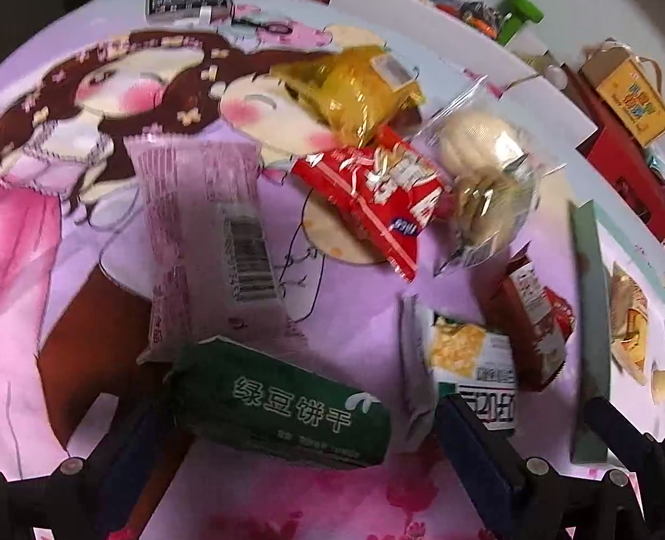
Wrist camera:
- What's the distance from my viewpoint to the point at <189, 261> in millimeters? No need to be exact. Just the number.
= 105
- Find the depth of the purple pack at pixel <206, 234>. [millimeters] No need to be exact. Just the number.
= 110
- Range to the point at <527, 394> in millimeters? No need to be exact. Just the number.
= 167
- Quick one: depth of the green biscuit pack at pixel <287, 409> in millimeters? No need to be exact. Just the number.
= 92
- What's the z-distance of the point at <416, 380> from the camera in millimeters? No need to be exact. Just the number.
= 132
- Quick one: depth of the point at <351, 63> in millimeters? No need to be exact. Just the number.
= 161
- I'd like the distance from the camera to the point at <408, 118>. [millimeters] No need to be exact. Just the number.
= 224
- the camera and the point at <390, 229> more than 71 millimetres apart?
= yep
